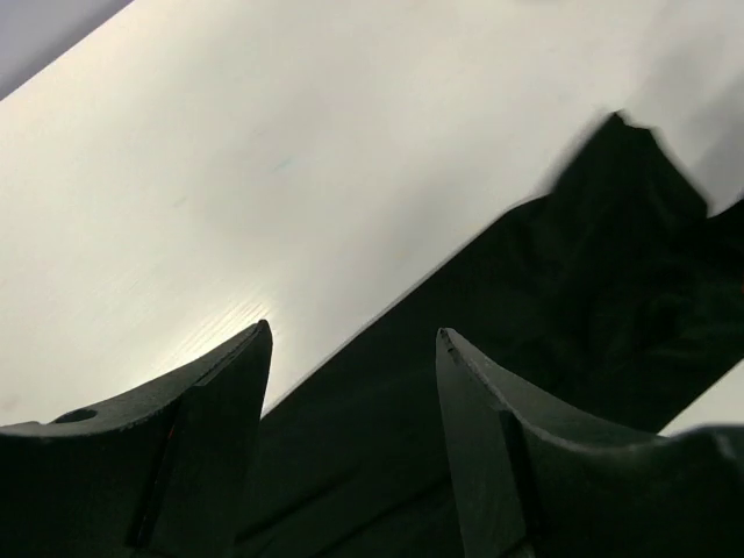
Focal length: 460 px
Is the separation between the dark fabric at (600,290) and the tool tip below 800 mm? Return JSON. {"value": true}
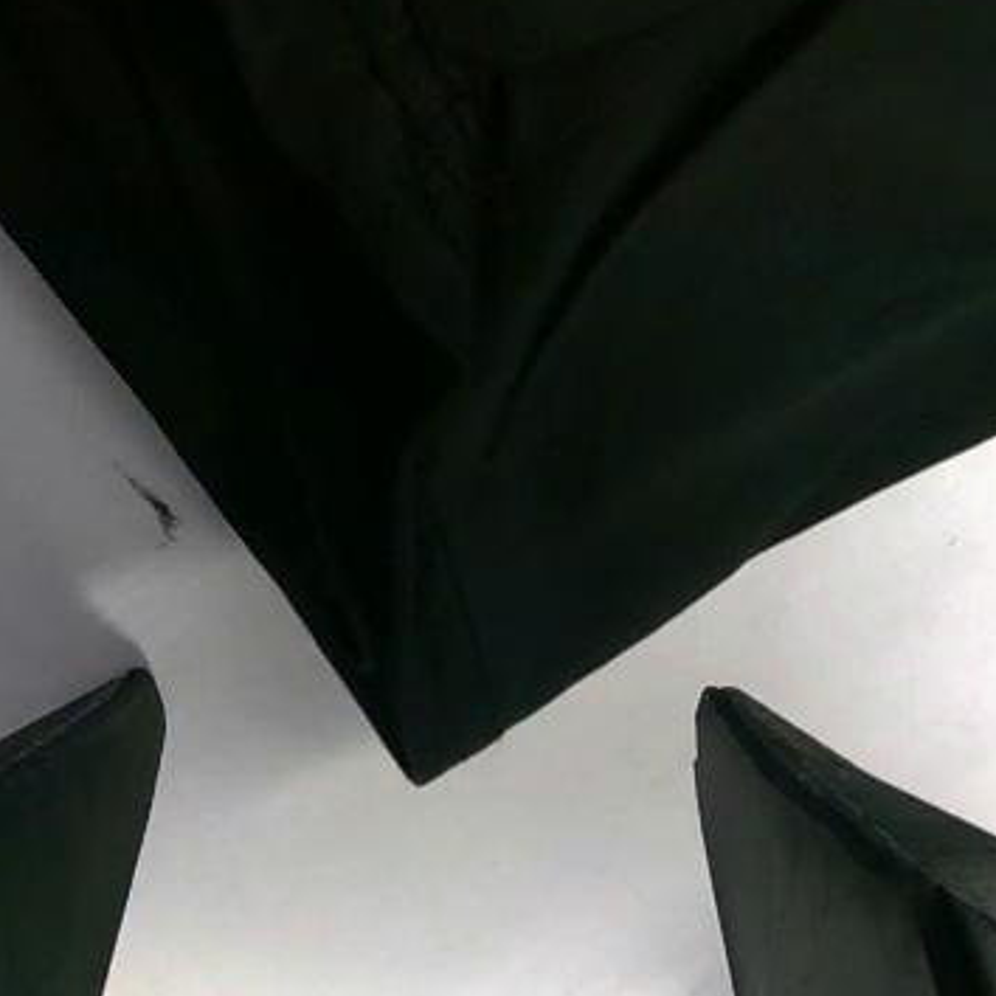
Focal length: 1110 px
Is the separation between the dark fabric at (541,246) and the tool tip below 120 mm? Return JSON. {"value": true}
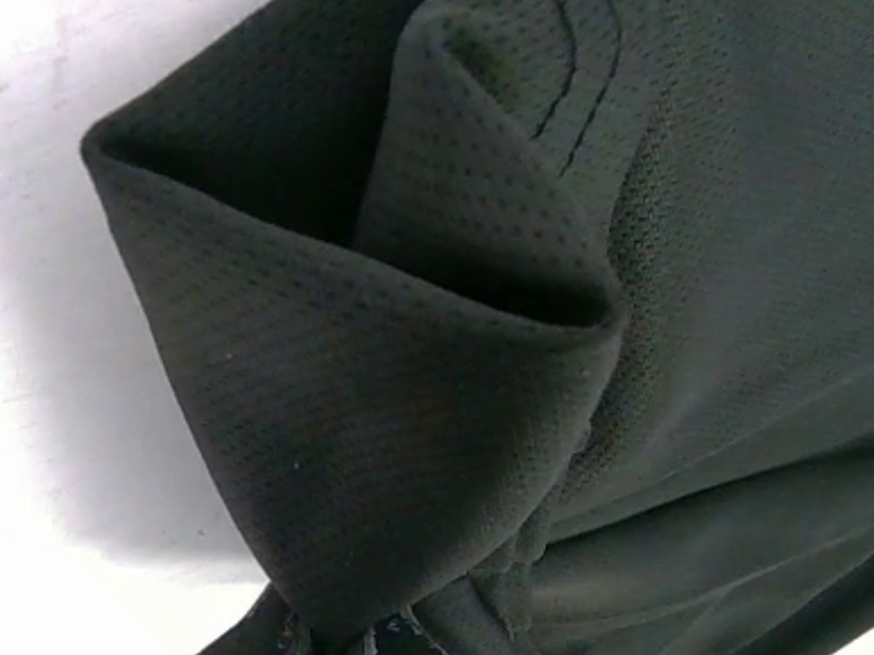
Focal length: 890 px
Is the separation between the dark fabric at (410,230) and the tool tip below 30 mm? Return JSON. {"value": false}
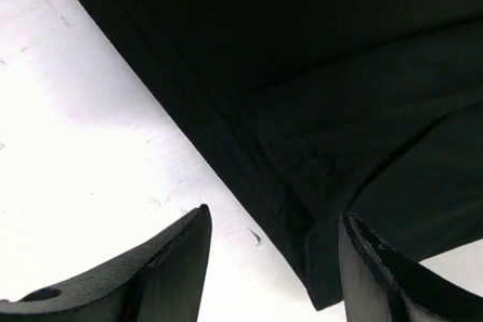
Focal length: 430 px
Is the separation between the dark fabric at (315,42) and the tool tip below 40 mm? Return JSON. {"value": false}
